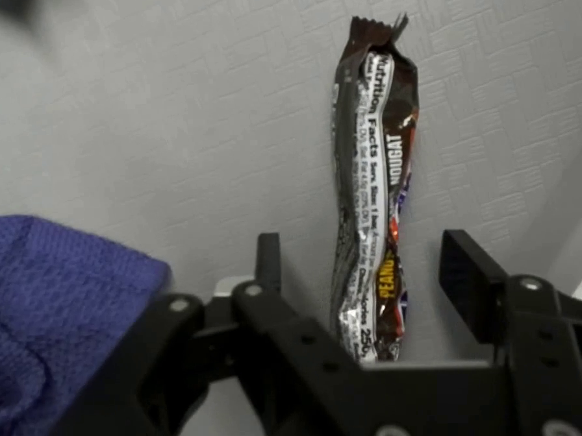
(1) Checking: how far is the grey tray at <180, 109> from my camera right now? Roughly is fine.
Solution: 7 inches
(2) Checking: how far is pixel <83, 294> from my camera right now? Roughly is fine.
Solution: 8 inches
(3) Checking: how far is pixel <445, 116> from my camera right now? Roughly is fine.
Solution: 7 inches
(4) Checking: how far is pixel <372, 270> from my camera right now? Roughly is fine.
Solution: 7 inches
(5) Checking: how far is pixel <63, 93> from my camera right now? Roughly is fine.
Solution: 8 inches
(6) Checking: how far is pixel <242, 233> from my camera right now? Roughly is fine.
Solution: 8 inches
